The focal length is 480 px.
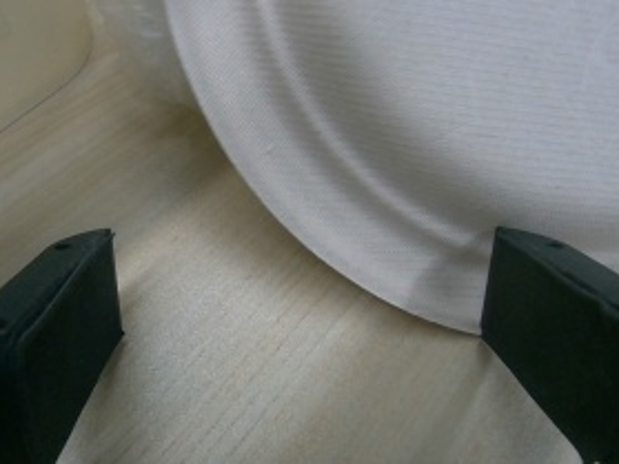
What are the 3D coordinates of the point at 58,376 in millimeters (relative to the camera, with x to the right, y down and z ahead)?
(-35, 20, 64)

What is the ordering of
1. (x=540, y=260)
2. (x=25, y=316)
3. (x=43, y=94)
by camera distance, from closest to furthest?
(x=25, y=316), (x=540, y=260), (x=43, y=94)

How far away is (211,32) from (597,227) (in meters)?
0.087

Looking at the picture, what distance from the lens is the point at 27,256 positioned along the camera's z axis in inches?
4.22

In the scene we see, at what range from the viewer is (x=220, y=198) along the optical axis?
123 mm

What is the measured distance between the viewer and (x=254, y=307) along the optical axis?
11.0 centimetres

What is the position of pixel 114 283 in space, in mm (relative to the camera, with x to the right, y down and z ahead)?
(-34, 9, 82)

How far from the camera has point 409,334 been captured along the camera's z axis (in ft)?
0.370

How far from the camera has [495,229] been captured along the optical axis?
9.5cm

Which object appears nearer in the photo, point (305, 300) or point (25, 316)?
point (25, 316)

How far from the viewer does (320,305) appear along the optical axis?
113 mm

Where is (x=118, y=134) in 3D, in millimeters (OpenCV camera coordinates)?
(-52, -27, 127)

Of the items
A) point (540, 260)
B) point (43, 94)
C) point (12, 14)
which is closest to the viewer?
point (540, 260)

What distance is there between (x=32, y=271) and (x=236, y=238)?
2.20 inches

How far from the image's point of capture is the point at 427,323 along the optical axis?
0.377ft

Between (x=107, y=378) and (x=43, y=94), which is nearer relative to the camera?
(x=107, y=378)

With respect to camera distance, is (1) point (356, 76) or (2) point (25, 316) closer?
(2) point (25, 316)

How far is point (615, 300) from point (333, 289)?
5.9 centimetres

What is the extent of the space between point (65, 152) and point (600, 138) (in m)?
0.125

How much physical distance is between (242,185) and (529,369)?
0.253 ft

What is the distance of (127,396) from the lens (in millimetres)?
96

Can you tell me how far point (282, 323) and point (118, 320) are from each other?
1.46 inches

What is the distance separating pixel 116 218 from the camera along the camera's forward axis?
0.379 feet
